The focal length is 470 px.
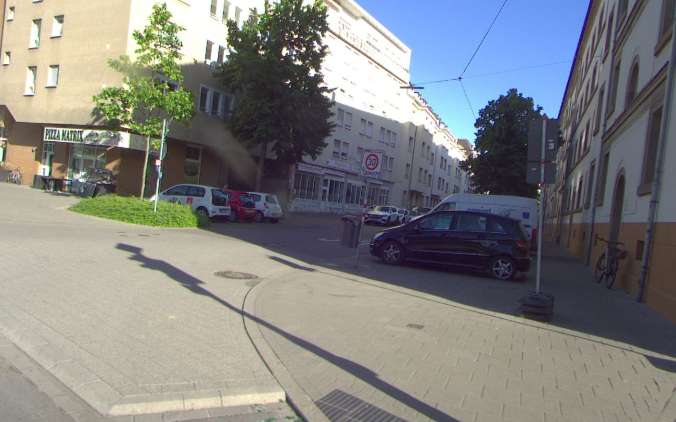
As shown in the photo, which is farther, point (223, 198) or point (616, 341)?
point (223, 198)

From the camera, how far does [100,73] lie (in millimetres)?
24804

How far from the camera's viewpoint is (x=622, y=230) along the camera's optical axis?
12.7 metres

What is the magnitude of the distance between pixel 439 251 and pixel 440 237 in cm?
34

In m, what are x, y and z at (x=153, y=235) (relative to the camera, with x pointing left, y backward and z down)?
(5.18, -13.27, 0.65)

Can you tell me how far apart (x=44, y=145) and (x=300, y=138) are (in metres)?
16.4

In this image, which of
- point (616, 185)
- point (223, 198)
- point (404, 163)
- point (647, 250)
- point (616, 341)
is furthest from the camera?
point (404, 163)

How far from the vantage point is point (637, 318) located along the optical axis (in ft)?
25.7

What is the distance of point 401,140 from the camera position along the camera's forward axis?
55.5 meters

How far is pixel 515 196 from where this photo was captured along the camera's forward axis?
2241 cm

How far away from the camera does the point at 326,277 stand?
30.9 feet

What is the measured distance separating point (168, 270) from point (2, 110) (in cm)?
3247

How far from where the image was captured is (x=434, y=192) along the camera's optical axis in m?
72.2

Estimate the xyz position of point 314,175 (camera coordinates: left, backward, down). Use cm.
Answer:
(207, -4186, -303)

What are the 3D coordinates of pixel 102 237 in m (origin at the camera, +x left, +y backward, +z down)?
(5.74, -11.58, 0.63)

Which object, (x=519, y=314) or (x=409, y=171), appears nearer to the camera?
(x=519, y=314)

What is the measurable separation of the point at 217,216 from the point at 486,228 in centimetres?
1174

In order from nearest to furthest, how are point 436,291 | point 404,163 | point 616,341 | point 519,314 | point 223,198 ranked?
point 616,341 < point 519,314 < point 436,291 < point 223,198 < point 404,163

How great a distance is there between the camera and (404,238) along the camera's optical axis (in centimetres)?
1237

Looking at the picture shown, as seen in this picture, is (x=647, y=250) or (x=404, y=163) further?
(x=404, y=163)

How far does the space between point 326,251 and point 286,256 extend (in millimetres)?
2633

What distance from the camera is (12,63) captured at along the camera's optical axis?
29579mm

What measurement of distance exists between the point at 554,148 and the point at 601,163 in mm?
12700
